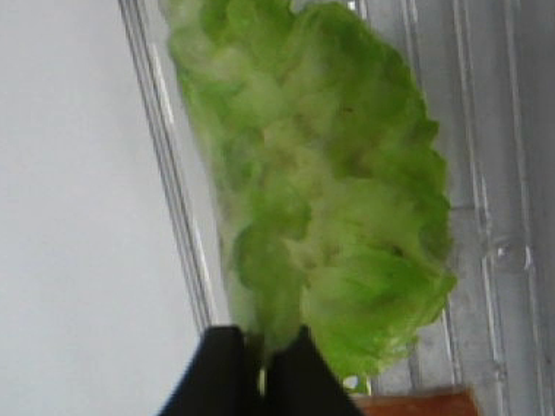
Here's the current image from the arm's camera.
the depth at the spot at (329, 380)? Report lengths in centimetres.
about 9.9 cm
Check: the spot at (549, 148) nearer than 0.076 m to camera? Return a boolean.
false
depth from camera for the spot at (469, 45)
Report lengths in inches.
about 6.6 in
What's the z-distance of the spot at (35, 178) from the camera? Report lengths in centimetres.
about 19.6 cm
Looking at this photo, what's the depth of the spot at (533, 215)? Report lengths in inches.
about 7.0 in
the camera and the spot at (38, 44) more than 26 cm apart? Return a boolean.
false
